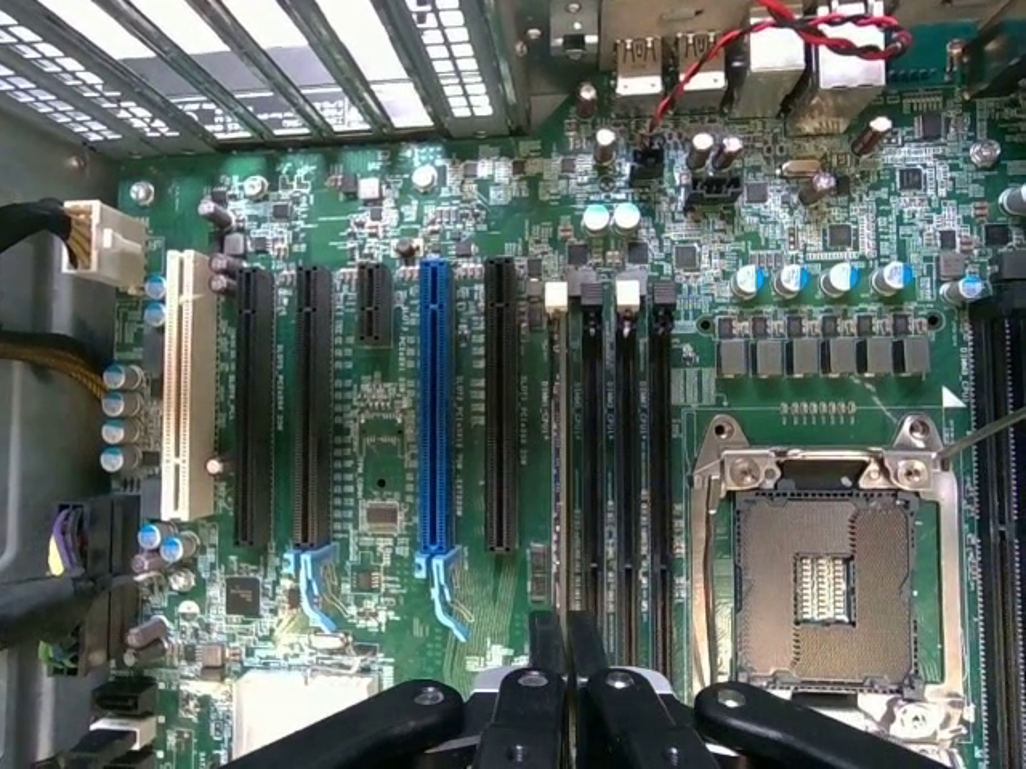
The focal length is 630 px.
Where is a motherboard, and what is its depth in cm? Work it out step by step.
Pixel: (468, 385)
Endpoints: (108, 398), (972, 398)
Span in pixels = 972 - 108 = 864 px
Physical span ≈ 27.1 cm
Distance = focal length * physical span / span in pixels = 630 * 27.1 / 864 = 19.8 cm
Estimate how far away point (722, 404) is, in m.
0.193
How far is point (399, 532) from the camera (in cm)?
20.3
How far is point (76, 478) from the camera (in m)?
0.205
